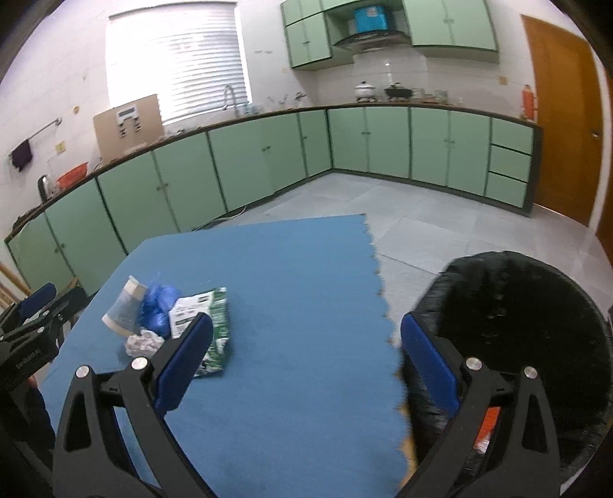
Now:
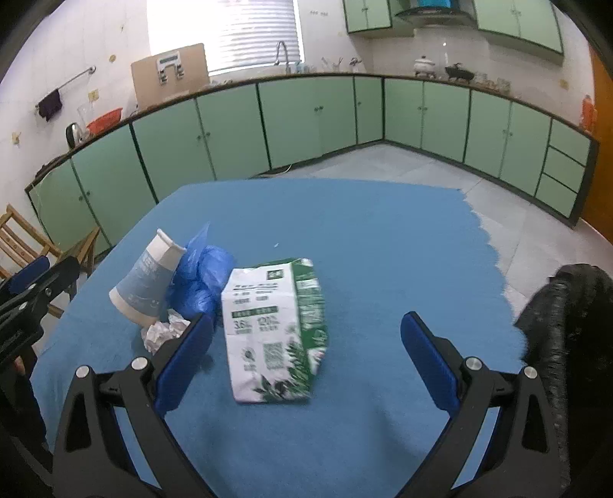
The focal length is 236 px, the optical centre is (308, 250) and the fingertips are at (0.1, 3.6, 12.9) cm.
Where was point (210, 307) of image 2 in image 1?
[165, 322]
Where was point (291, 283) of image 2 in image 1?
[211, 302]
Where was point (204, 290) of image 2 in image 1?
[161, 313]
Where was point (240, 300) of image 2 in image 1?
[179, 314]
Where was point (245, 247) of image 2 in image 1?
[189, 284]
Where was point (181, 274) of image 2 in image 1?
[146, 303]
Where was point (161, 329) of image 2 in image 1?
[136, 338]
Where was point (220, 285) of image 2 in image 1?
[170, 308]
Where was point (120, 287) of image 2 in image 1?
[109, 312]
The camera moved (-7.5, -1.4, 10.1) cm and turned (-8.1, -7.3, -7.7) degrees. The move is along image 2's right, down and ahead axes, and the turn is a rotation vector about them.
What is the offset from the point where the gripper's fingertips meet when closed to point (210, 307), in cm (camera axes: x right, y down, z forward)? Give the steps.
In image 1: (165, 322)
Lens distortion: too large to triangulate
Estimated depth ≈ 17.8 cm
Right of the camera ≈ -8.0 cm
Down from the camera ≈ 4.7 cm
From the fingertips = (right, down, depth) − fingertips = (-8.0, 4.7, 17.8) − (0.1, 3.6, 12.9) = (-8.1, 1.1, 4.9) cm
Is that point where the fingertips would close? no
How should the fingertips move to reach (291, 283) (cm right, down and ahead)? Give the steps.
In image 1: (211, 302)
Lens distortion: too large to triangulate
Estimated depth ≈ 17.5 cm
Right of the camera = (x − centre x) × depth ÷ focal length = (291 − 308) × 17.5 ÷ 236 = -1.3 cm
Down from the camera = (y − centre y) × depth ÷ focal length = (283 − 250) × 17.5 ÷ 236 = 2.4 cm
From the fingertips = (right, down, depth) − fingertips = (-1.3, 2.4, 17.5) − (0.1, 3.6, 12.9) = (-1.4, -1.2, 4.6) cm
Is that point where the fingertips would close? no
